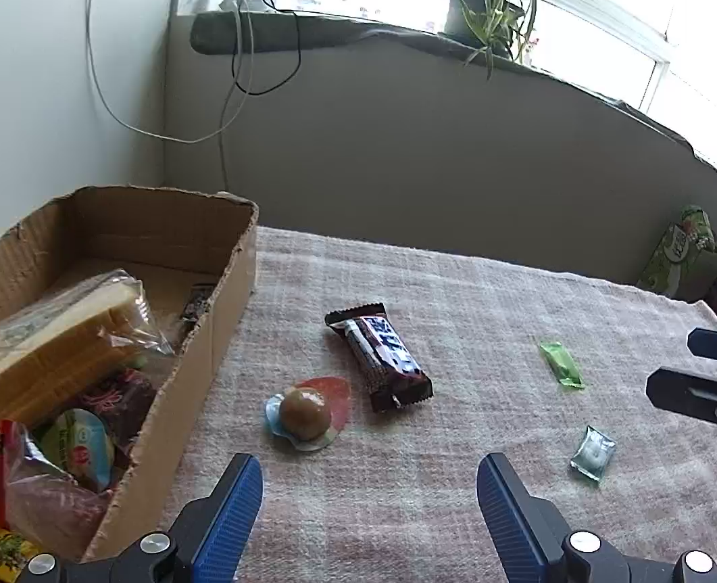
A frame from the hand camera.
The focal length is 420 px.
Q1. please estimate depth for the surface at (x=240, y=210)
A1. I'd estimate 10.3 inches.

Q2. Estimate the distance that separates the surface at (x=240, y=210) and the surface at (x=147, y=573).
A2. Just about 9.2 inches.

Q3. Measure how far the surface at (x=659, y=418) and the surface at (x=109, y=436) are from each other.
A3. ~14.5 inches

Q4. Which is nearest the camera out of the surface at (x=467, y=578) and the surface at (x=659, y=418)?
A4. It looks like the surface at (x=467, y=578) is nearer.

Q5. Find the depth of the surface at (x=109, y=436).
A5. It's 5.8 inches away.

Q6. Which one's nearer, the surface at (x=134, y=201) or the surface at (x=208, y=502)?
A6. The surface at (x=208, y=502) is the nearer one.

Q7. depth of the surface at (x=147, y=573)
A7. Its depth is about 2.3 inches.

